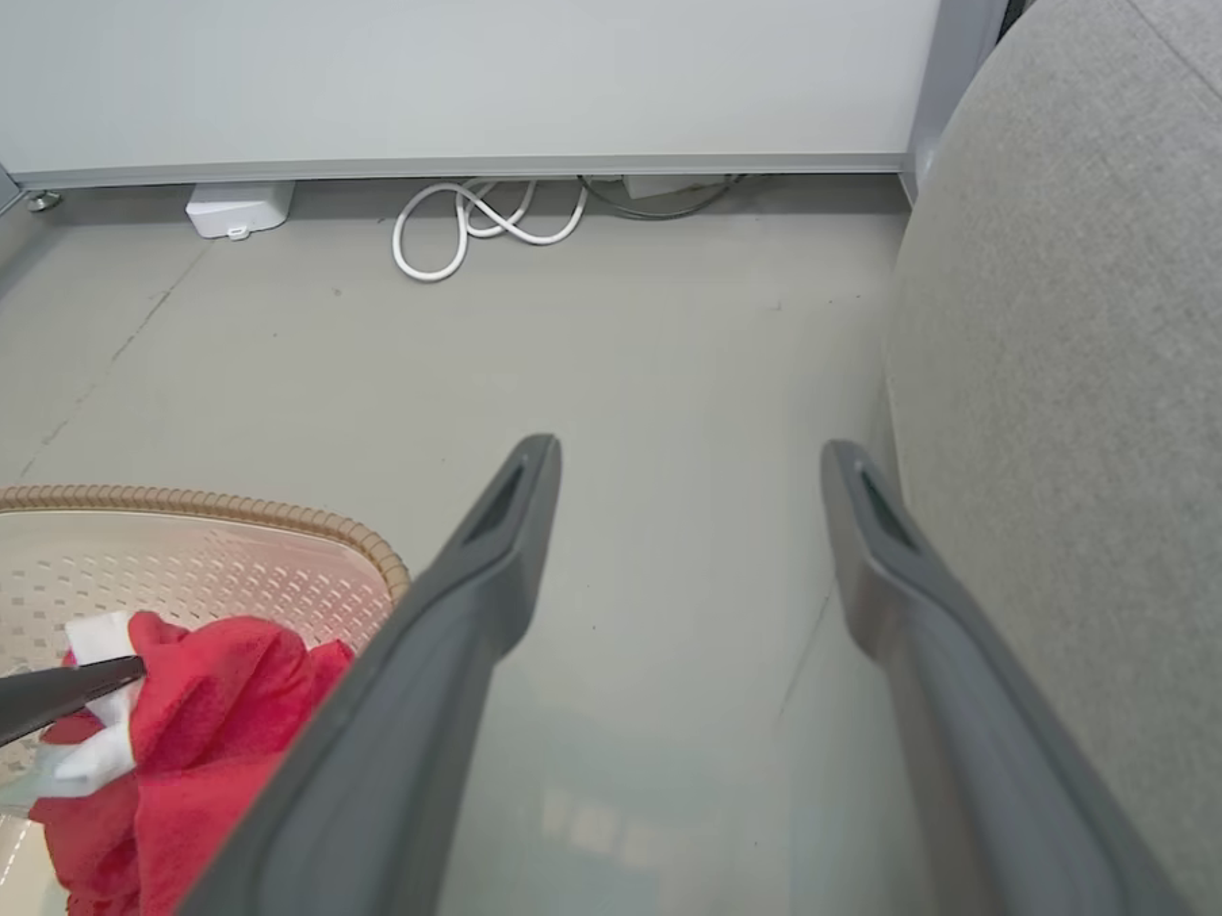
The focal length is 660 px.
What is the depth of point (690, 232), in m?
0.683
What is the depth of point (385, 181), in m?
0.754
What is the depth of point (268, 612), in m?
0.380
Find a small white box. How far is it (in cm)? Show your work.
Pixel: (240, 209)
Endpoints: (186, 212), (288, 210)
Apparent size = √((288 - 186)² + (212 - 210)²) = 102 px
True size ≈ 10.1 cm
Distance from the camera = focal length · true size / apparent size = 660 · 10.1 / 102 = 65.4 cm
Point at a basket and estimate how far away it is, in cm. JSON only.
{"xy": [133, 502], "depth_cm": 31.3}
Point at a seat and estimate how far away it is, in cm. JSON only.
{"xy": [1190, 349], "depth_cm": 15.3}
